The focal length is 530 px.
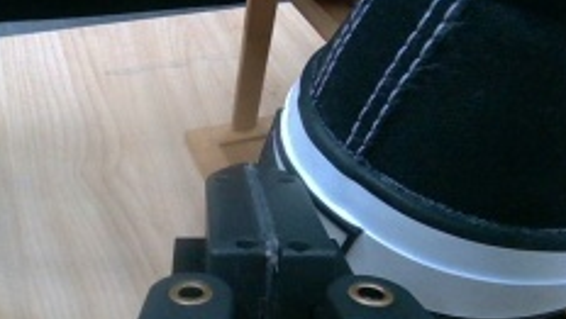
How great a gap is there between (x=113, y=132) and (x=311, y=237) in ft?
1.153

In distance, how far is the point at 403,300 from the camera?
75 mm

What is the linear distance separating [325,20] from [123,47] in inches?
13.09

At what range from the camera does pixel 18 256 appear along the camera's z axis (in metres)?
0.314

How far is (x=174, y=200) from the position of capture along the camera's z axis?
37.0cm

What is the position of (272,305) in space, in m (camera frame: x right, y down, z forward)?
(-0.002, 0.023, 0.082)

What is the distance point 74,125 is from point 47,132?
0.072 feet

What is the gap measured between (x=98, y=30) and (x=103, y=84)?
0.085 metres

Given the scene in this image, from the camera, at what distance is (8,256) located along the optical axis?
1.026 feet

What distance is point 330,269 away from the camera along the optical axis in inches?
3.23

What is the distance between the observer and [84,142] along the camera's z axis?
1.290 ft

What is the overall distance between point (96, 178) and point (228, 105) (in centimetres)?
13.4

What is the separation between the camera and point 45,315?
29.1 cm

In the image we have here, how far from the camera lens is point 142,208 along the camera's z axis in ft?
1.182

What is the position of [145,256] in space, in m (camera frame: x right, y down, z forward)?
(-0.089, 0.063, 0.332)

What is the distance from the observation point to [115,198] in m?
0.361

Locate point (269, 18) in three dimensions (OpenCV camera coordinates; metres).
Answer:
(-0.010, -0.092, 0.354)
